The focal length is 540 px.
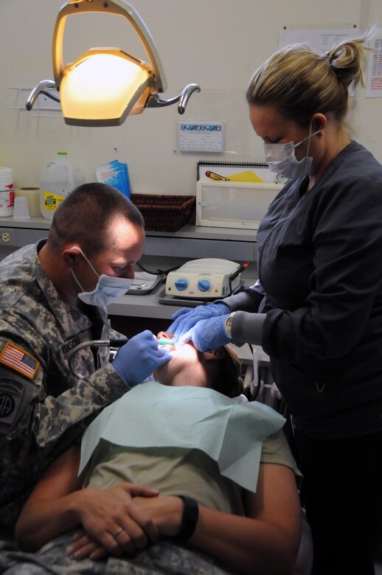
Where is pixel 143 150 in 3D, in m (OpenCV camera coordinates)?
(-0.26, -0.76, 3.01)

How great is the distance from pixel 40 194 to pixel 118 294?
5.71 ft

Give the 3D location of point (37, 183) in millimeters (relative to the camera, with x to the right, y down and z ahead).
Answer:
(-900, -609, 3184)

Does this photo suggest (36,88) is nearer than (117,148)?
Yes

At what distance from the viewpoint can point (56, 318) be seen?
1.50m

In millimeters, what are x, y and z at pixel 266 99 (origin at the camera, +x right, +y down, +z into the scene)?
(187, -465, 1341)

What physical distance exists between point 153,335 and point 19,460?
507mm

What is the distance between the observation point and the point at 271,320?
1.38 m

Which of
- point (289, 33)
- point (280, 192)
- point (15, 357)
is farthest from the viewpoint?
point (289, 33)

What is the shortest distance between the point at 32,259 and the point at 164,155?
5.32 feet

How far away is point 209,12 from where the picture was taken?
9.04 ft

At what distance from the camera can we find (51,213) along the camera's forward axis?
9.97 feet

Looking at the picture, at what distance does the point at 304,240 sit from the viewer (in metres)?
1.38

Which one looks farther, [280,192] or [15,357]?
[280,192]

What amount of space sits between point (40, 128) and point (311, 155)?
7.04 ft

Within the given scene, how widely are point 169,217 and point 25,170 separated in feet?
3.32

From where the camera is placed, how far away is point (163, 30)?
2.82 m

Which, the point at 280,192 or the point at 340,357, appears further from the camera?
the point at 280,192

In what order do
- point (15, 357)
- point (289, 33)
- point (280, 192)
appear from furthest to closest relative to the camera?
point (289, 33), point (280, 192), point (15, 357)

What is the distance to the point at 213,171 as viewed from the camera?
2936 mm

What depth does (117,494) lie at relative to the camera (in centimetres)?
119

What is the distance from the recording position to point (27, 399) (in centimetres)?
129

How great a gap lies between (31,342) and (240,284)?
1.48 m
